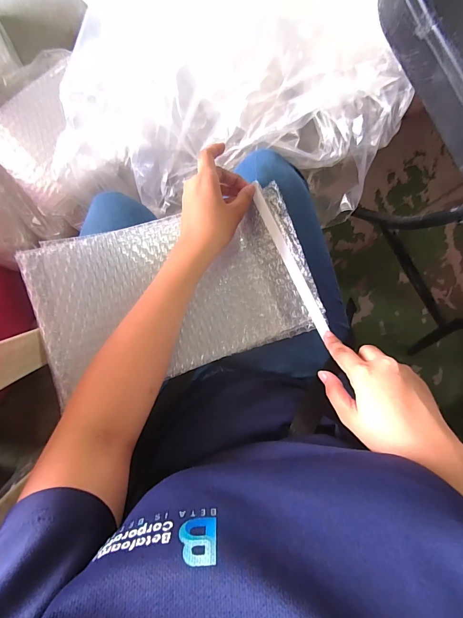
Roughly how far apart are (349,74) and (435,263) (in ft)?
2.085

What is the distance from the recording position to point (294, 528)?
17.8 centimetres

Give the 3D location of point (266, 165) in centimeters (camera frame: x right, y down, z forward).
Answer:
(4.6, -18.7, 42.5)

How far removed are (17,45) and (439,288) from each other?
1344mm

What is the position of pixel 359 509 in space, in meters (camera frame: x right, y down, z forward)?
(0.072, 0.113, 0.185)

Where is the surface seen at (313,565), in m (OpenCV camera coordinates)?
(0.041, 0.128, 0.163)

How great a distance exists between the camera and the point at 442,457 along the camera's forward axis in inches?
9.77

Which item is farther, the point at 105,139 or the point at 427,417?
the point at 105,139

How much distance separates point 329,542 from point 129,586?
10.2 centimetres

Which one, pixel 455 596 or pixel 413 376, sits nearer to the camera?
pixel 455 596

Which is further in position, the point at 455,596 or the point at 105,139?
the point at 105,139

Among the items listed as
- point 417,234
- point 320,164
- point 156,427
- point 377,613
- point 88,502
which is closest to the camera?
point 377,613

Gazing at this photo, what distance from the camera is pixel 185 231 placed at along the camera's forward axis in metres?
0.358

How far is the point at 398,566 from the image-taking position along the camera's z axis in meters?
0.163

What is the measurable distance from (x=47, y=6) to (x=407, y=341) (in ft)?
4.370

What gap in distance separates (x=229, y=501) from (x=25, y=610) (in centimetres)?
11.2

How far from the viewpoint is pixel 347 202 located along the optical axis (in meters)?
0.687

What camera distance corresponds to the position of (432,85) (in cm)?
22.3

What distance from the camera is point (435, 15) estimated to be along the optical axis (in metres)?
0.200

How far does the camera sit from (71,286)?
1.214 ft

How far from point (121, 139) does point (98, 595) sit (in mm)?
656

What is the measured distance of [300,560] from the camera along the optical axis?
16.5 centimetres

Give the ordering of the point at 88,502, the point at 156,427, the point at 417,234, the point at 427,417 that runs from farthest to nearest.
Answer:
the point at 417,234, the point at 156,427, the point at 427,417, the point at 88,502
